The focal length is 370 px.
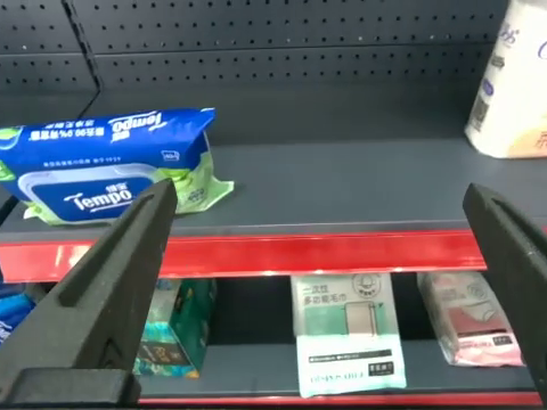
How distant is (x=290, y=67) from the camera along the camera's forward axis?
1.835 feet

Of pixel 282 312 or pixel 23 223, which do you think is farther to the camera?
pixel 282 312

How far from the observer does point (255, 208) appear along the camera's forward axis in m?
0.373

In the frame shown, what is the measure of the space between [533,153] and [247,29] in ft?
1.300

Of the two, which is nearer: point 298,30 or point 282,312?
point 298,30

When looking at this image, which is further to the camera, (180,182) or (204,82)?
(204,82)

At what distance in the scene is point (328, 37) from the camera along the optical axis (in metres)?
0.530

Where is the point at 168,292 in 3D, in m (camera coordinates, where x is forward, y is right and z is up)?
(0.599, -0.166, -0.138)

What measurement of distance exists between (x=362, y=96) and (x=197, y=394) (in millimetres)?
566

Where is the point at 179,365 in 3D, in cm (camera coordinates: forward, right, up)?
(65.7, -16.3, -28.0)

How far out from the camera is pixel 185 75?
0.575 m

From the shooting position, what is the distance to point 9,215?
38.8 centimetres

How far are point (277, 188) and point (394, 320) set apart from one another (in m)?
0.404

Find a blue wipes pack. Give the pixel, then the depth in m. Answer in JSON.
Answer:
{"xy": [101, 171], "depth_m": 0.322}

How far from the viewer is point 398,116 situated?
47.5cm

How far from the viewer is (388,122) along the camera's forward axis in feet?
1.537

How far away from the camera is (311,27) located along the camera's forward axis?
524 millimetres

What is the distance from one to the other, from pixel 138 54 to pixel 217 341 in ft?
1.703
